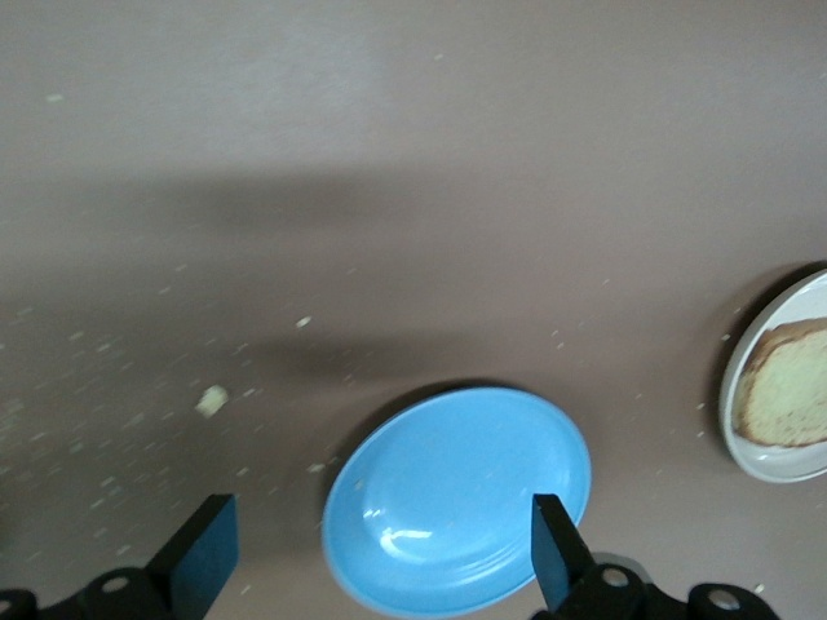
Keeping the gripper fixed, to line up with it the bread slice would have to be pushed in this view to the left.
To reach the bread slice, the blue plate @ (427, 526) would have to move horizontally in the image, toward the right.
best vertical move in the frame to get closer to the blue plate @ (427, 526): down
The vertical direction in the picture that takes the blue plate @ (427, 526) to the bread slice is up.
